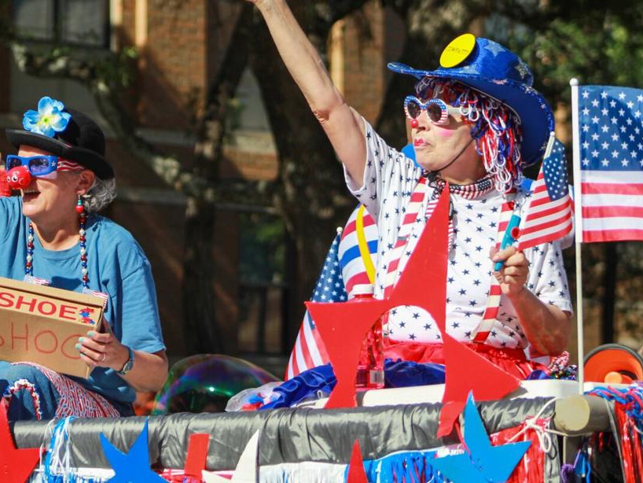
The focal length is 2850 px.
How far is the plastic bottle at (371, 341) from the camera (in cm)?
789.1
